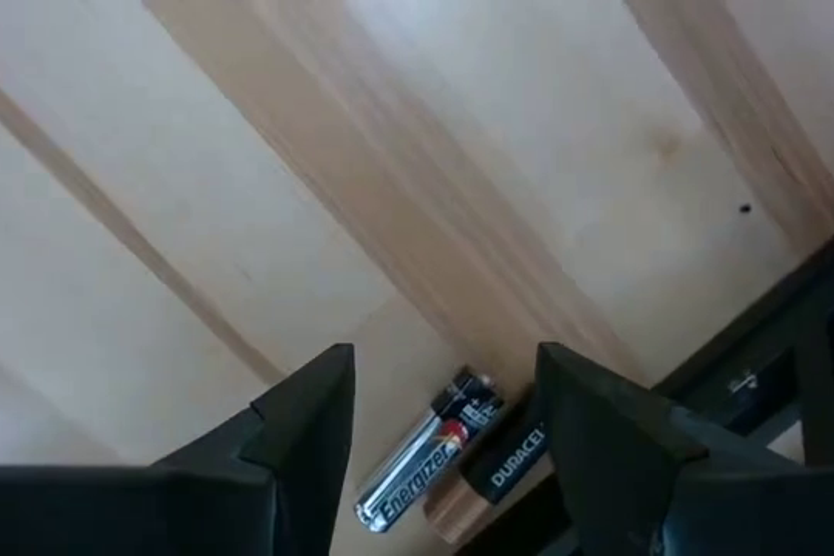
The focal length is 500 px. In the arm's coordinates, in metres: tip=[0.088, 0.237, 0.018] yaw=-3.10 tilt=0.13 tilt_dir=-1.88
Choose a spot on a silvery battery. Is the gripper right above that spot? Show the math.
Silvery battery: pixel (467, 406)
Spot straight below the gripper: (429, 325)
Gap right in the image: about 0.010 m
Gap up in the image: about -0.022 m
Image right, in the arm's axes = (cos(yaw), sin(yaw)) = (cos(-3.10), sin(-3.10)) = (-0.999, -0.042)
Image up, in the arm's axes = (-sin(yaw), cos(yaw)) = (0.042, -0.999)
Move = gap right * image right + gap up * image up = 0.010 * (-0.999, -0.042) + (-0.022) * (0.042, -0.999) = (-0.011, 0.022) m
Target = tip + move = (0.088, 0.237) + (-0.011, 0.022) = (0.077, 0.259) m
Distance to move = sqrt((-0.011)^2 + 0.022^2) = 0.025 m
Lined up (within 0.02 m)? 0.025 >= 0.02, so no
